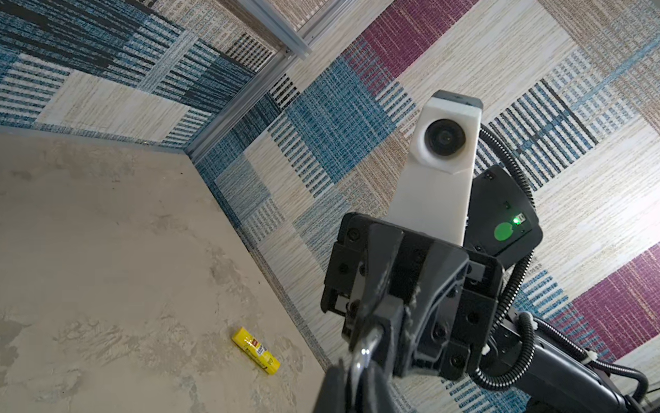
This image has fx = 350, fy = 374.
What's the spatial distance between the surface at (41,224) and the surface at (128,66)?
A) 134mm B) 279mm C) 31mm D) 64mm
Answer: B
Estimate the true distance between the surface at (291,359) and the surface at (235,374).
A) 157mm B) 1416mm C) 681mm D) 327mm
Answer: A
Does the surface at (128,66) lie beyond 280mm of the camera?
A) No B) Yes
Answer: B
